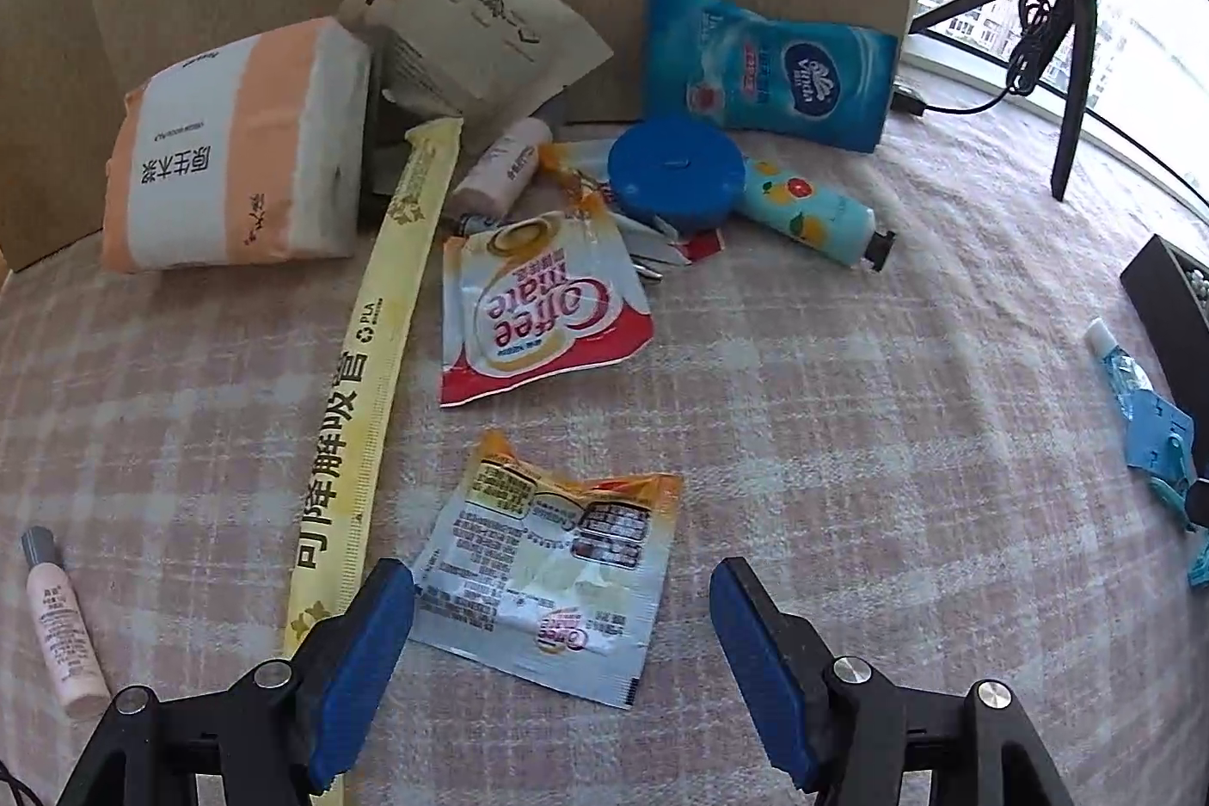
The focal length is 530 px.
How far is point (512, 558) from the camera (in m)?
0.13
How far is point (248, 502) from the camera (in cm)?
13.8
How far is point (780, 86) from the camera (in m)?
0.18
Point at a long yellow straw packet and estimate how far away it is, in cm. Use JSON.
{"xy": [368, 392], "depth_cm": 13.5}
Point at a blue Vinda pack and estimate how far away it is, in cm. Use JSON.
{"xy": [769, 70], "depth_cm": 17.7}
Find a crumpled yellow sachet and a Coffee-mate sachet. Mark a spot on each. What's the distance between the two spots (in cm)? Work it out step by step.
Crumpled yellow sachet: at (549, 581), depth ≈ 12.4 cm
Coffee-mate sachet: at (536, 310), depth ≈ 15.4 cm
Gap across the image ≈ 7.1 cm
Depth gap = 15.4 - 12.4 = 3.0 cm
Total distance = sqrt(gap across the image^2 + depth gap^2) = sqrt(7.1^2 + 3.0^2) = 7.7 cm
